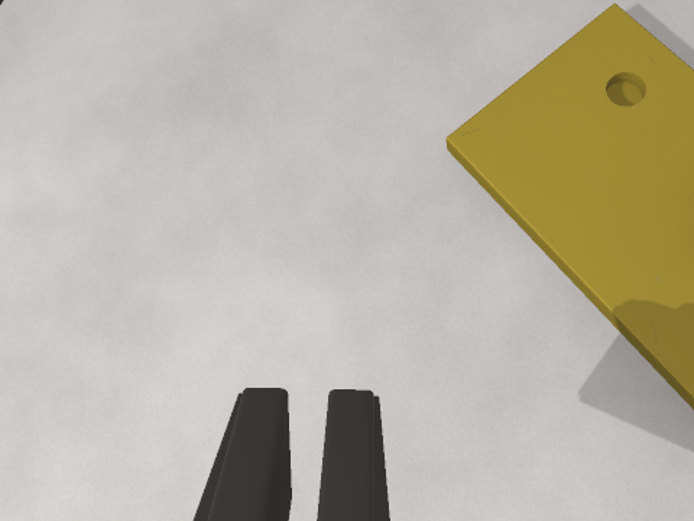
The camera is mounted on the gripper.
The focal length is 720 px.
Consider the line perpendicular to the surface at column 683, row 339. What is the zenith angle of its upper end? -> 0°.
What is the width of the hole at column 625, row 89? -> 1.1 centimeters.
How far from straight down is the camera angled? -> 20°.
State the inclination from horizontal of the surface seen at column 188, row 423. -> 0°.
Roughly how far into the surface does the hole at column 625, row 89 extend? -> 0.6 centimeters.
